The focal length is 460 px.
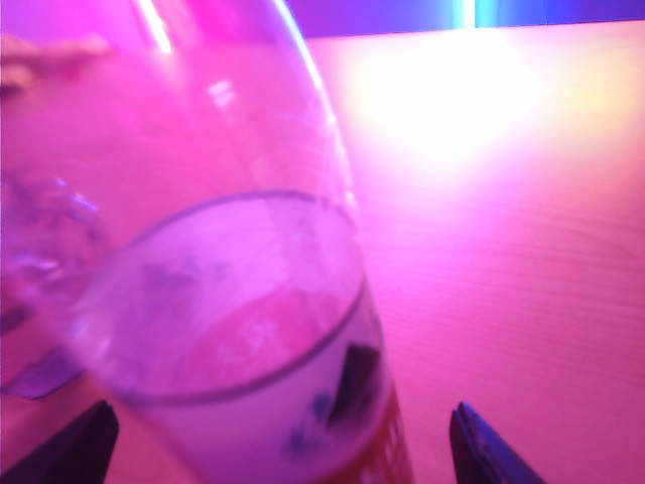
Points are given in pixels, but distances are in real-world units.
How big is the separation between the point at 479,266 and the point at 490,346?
0.184 ft

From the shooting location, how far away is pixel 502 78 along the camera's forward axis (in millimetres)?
452

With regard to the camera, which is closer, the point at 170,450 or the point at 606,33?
the point at 170,450

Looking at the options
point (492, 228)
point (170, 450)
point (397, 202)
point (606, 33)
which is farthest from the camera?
point (606, 33)

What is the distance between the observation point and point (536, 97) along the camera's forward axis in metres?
0.409

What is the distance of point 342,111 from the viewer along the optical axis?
0.470 m

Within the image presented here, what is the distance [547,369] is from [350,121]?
1.005 feet

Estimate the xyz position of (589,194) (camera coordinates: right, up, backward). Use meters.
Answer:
(0.166, 0.030, -0.294)

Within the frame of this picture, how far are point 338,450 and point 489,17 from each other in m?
1.864

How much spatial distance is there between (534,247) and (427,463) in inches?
5.62

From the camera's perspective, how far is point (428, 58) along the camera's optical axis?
1.742ft

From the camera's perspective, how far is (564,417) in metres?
0.190

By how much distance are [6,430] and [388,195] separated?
27.4cm

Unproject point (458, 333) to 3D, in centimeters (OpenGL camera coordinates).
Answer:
(6.6, -4.7, -23.3)

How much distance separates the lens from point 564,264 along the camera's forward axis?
25.4cm

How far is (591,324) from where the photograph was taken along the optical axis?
0.221m

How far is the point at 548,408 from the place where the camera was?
0.195 metres

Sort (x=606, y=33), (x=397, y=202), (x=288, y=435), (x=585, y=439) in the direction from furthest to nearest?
(x=606, y=33) > (x=397, y=202) > (x=585, y=439) > (x=288, y=435)

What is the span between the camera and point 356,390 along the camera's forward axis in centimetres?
9.5

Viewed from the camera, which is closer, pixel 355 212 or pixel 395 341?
pixel 395 341

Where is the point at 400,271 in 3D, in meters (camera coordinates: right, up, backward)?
(0.044, -0.019, -0.276)

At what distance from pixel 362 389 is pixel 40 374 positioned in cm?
22.5

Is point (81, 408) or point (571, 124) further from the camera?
point (571, 124)
